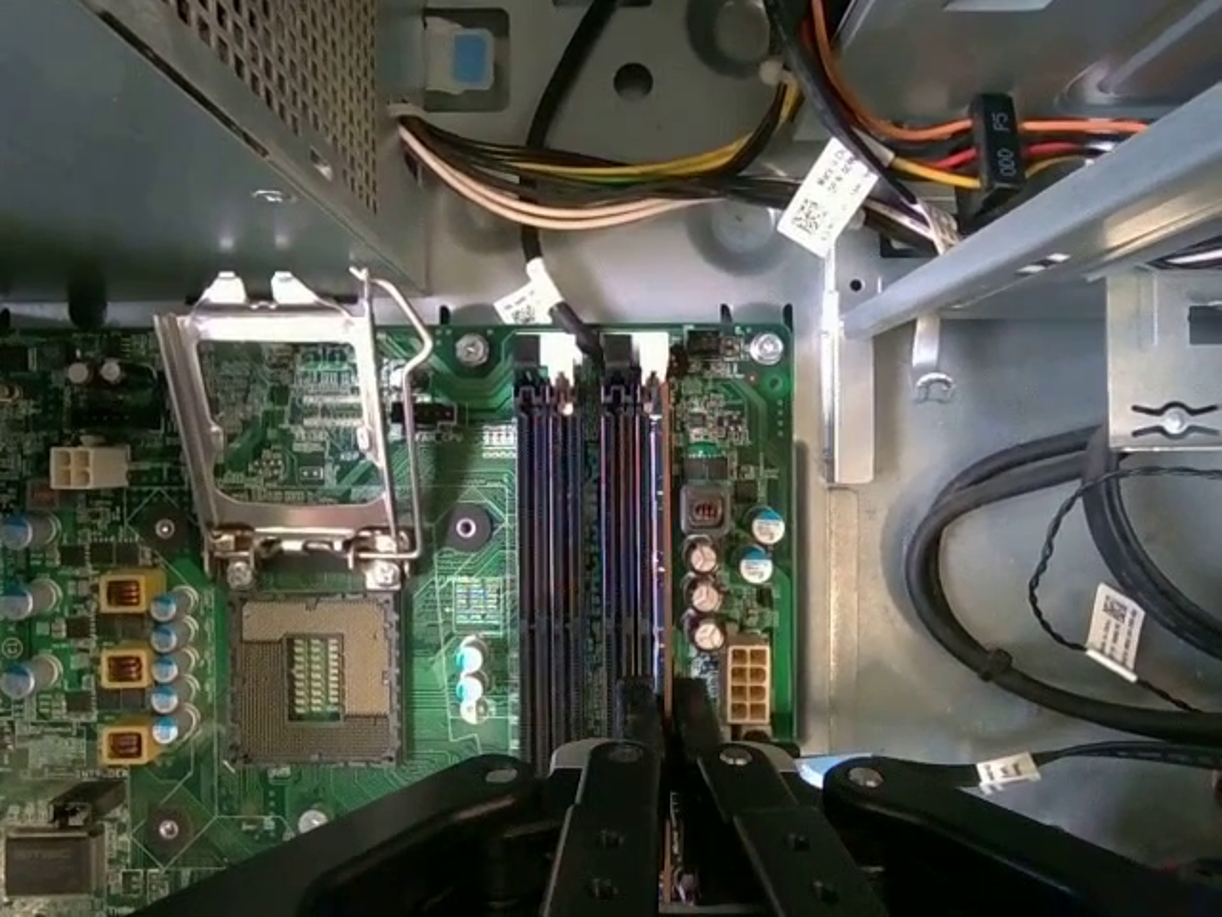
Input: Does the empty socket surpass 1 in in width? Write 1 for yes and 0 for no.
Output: 1
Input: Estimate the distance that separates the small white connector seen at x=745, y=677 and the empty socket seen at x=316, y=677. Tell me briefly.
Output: Roughly 4 in in a straight line.
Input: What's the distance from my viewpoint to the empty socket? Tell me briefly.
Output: Somewhere near 7 in.
